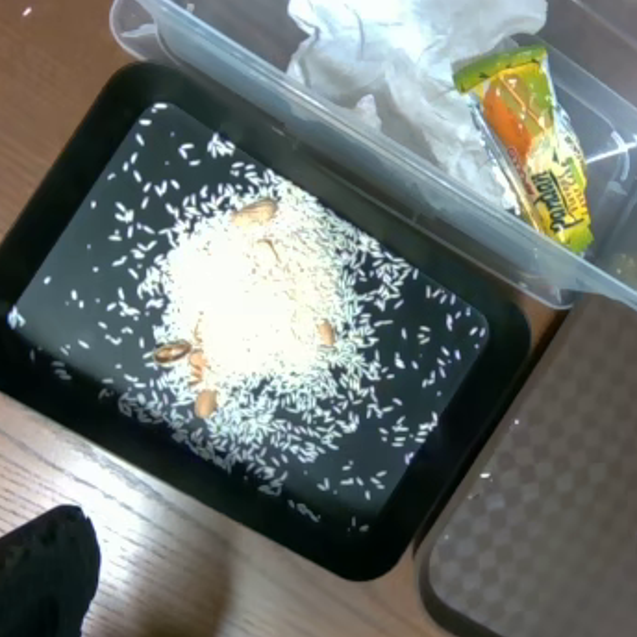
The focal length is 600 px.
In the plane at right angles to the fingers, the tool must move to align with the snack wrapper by 9.0 centimeters to the right and 2.5 centimeters up.
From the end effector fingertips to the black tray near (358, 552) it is 29.7 centimeters.
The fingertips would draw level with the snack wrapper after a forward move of 28.6 centimeters.
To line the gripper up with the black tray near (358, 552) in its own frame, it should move 0.4 centimeters to the left and 21.9 centimeters down.
